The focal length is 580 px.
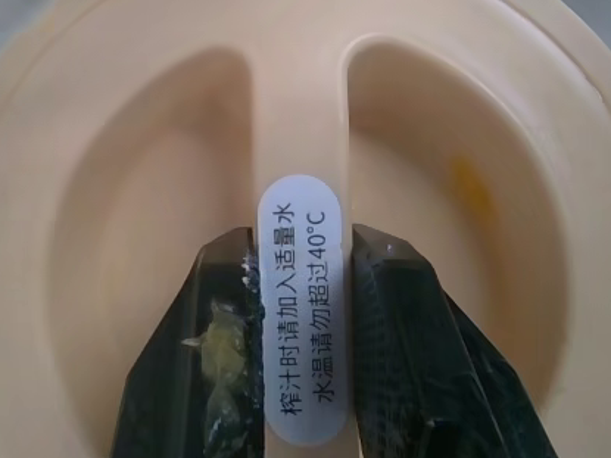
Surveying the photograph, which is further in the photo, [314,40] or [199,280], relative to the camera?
[314,40]

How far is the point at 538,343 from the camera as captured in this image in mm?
105

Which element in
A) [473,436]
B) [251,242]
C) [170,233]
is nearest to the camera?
[473,436]

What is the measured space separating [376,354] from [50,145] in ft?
0.213

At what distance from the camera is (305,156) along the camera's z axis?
9.4cm

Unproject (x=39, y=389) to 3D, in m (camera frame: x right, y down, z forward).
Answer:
(-0.044, 0.027, 0.093)

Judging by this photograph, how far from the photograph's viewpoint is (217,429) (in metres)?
0.061

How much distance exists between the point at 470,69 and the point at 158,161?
0.060m

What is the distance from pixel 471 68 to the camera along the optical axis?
0.343 feet

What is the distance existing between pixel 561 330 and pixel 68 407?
0.083 meters

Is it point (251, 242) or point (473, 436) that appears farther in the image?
point (251, 242)

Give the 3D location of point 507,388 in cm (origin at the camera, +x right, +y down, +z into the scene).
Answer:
(2.2, 1.8, 6.8)

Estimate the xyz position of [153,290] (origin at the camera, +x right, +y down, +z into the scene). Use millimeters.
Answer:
(-30, 12, 114)

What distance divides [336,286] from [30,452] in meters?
0.057

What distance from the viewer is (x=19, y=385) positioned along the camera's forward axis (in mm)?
92

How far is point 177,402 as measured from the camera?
0.201 ft

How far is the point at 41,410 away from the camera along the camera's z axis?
9.3cm

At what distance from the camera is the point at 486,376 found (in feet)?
0.224

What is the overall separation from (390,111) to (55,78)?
0.208ft

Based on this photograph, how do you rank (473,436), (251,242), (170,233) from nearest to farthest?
(473,436) → (251,242) → (170,233)

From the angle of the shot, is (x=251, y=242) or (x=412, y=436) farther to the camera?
(x=251, y=242)

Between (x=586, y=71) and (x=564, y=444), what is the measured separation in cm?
6.4

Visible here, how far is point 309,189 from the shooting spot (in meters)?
0.091
